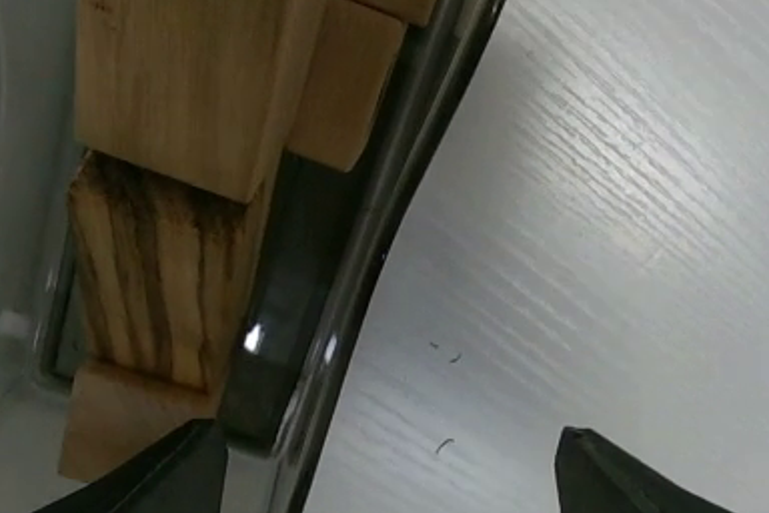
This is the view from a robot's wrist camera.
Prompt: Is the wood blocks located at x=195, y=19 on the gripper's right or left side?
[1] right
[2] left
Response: 2

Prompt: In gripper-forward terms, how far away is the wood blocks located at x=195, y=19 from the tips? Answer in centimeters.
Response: 1.8 cm.

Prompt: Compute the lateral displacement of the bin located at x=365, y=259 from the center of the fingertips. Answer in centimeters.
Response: Left: 0.5 cm.

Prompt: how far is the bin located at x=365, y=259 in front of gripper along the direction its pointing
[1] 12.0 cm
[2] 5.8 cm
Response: 2

